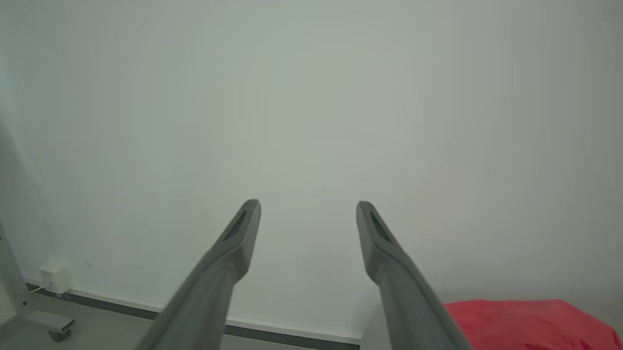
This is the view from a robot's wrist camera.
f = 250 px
- How far apart are the spot at pixel (60, 330) and the small white socket box near (56, 278) in real space, point to point?
a. 47.6 centimeters b. 20.5 centimeters c. 31.2 centimeters
- b
- How far apart are the spot at pixel (175, 39) and the spot at pixel (99, 258) in real space, point to point?
a. 123.5 centimeters b. 40.6 centimeters c. 70.8 centimeters
- c
- How far apart are the spot at pixel (58, 20) and the spot at pixel (560, 53) in real space, point to point?
a. 28.8 centimeters b. 14.9 centimeters c. 108.0 centimeters d. 55.8 centimeters
- c
- How far apart are the spot at pixel (412, 178) and the spot at pixel (435, 129) in real space, point to point?
a. 10.5 centimeters b. 6.2 centimeters c. 3.6 centimeters d. 2.1 centimeters
- a
- Now determine: the spot at pixel (412, 178) or the small white socket box near (56, 278), which is farther from the camera?
a. the spot at pixel (412, 178) b. the small white socket box near (56, 278)
- b
- Does the camera see the spot at pixel (58, 20) at a greater distance than the spot at pixel (560, 53)?
a. No b. Yes
- b
- Which lies at the greater depth: the spot at pixel (435, 129) or the spot at pixel (60, 330)?
a. the spot at pixel (435, 129) b. the spot at pixel (60, 330)
- b
